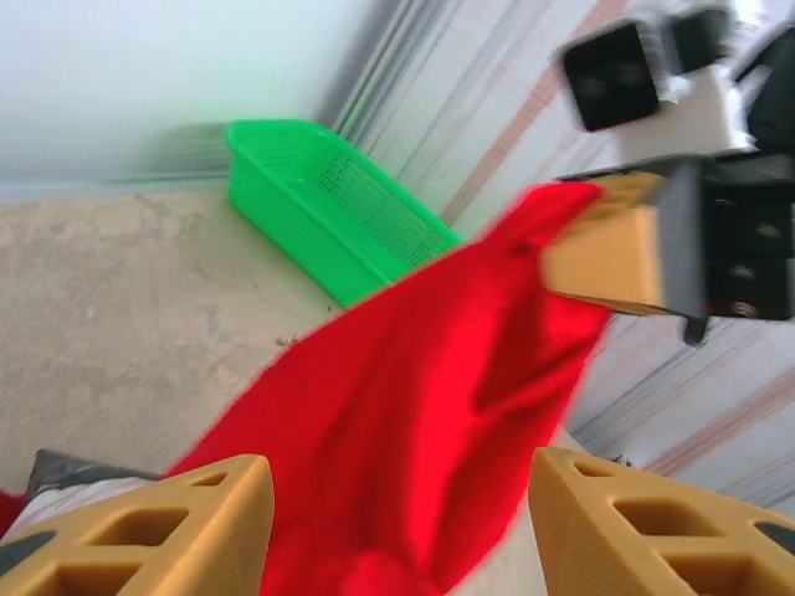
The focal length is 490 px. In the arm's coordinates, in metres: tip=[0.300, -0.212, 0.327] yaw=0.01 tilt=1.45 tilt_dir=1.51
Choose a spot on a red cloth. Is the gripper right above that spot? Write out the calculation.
Red cloth: pixel (399, 422)
Spot straight below the gripper: below the picture
Error right in the picture ≈ 0.031 m
Error up in the picture ≈ 0.064 m
Picture right, in the arm's axes = (cos(yaw), sin(yaw)) = (cos(0.01), sin(0.01)) = (1.000, 0.010)
Picture up, in the arm's axes = (-sin(yaw), cos(yaw)) = (-0.010, 1.000)
Move = error right · picture right + error up · picture up = 0.031 · (1.000, 0.010) + 0.064 · (-0.010, 1.000) = (0.030, 0.064) m
Goal = tip + move = (0.300, -0.212) + (0.030, 0.064) = (0.330, -0.148) m
Length of the move = √(0.030² + 0.064²) = 0.071 m
Lined up (within 0.02 m)? 0.071 ≥ 0.02, so no
